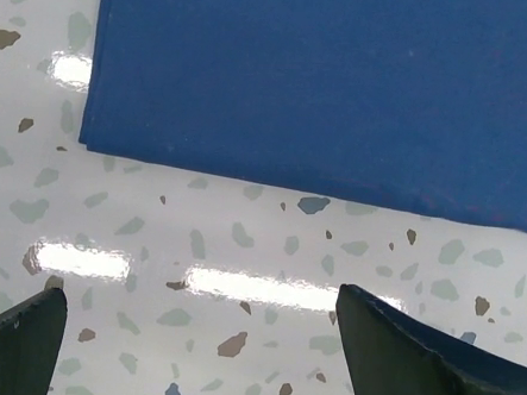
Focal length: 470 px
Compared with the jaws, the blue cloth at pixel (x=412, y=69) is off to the right.
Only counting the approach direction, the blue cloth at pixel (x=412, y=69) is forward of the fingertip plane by 0.163 meters.
